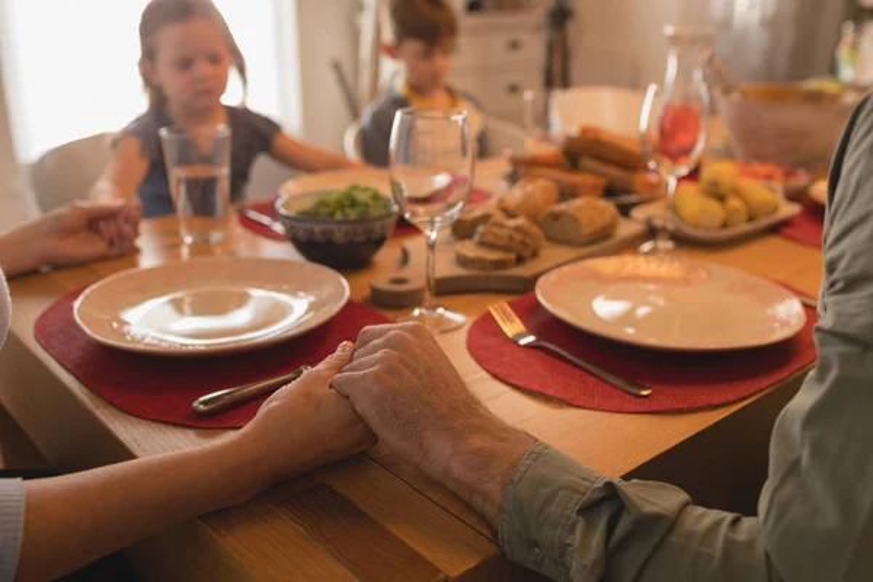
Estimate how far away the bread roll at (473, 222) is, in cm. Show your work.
Opposite edges: (455, 239), (486, 208)
Real size ≈ 7.0 cm
Size in pixels = √((486 - 455)² + (239 - 208)²) = 44 px
Focal length ≈ 820 px
Depth = focal length · real size / size in pixels = 820 · 7.0 / 44 = 130.5 cm
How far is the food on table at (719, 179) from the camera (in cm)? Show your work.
Opposite edges: (699, 176), (739, 176)
Real size ≈ 7.1 cm
Size in pixels = 739 - 699 = 40 px
Depth = focal length · real size / size in pixels = 820 · 7.1 / 40 = 145.6 cm
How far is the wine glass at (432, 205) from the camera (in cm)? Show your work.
Opposite edges: (432, 108), (432, 331)
Real size ≈ 26.5 cm
Size in pixels = 331 - 108 = 223 px
Depth = focal length · real size / size in pixels = 820 · 26.5 / 223 = 97.4 cm
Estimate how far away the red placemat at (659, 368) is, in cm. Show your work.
Opposite edges: (466, 346), (813, 362)
Real size ≈ 39.1 cm
Size in pixels = √((813 - 466)² + (362 - 346)²) = 347 px
Depth = focal length · real size / size in pixels = 820 · 39.1 / 347 = 92.4 cm
